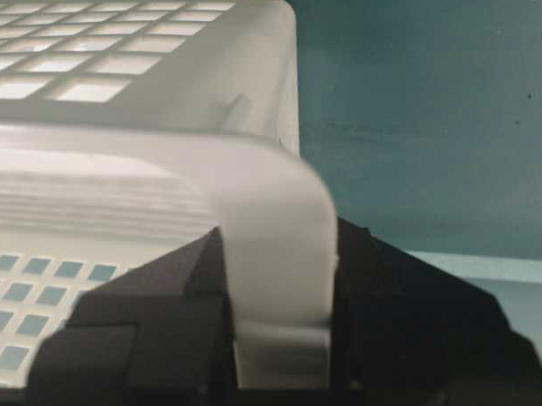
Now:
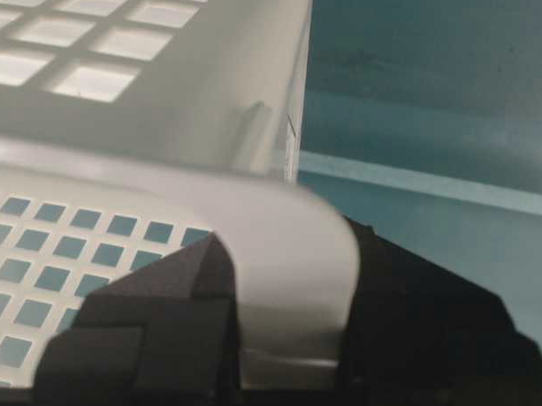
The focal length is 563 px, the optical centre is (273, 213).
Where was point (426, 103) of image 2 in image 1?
[424, 178]
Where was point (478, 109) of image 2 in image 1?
[493, 176]
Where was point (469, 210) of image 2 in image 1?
[506, 294]
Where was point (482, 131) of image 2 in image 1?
[504, 202]
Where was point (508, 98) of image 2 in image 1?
[531, 159]
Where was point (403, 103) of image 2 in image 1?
[395, 181]
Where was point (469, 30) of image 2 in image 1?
[462, 84]
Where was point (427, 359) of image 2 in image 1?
on the gripper
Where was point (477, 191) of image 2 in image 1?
[512, 272]
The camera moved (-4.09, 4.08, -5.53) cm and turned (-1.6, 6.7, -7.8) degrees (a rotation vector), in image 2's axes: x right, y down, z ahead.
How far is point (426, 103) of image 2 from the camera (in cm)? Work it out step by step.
Match in image 1: (424, 178)
Lens distortion: small
Without the rotation = (424, 178) rotated by (1.6, -6.7, 7.8) degrees = (360, 179)
Shift in y = 179 - 103 = 76 px
Pixels from centre = 179 - 213 = -34 px
Depth = (focal length * move down - pixels from centre * move ahead) / shift = (563 * 4.08 - (-34) * (-5.53)) / 76 = (2297.04 - 188.02) / 76 = 2109.02 / 76 = 27.8 cm
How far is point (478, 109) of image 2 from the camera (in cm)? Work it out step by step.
Match in image 1: (493, 176)
Lens distortion: small
Without the rotation = (493, 176) rotated by (1.6, -6.7, 7.8) degrees = (424, 187)
Shift in y = 187 - 109 = 78 px
Pixels from centre = 187 - 213 = -26 px
Depth = (focal length * move down - pixels from centre * move ahead) / shift = (563 * 4.08 - (-26) * (-5.53)) / 78 = (2297.04 - 143.78) / 78 = 2153.26 / 78 = 27.6 cm
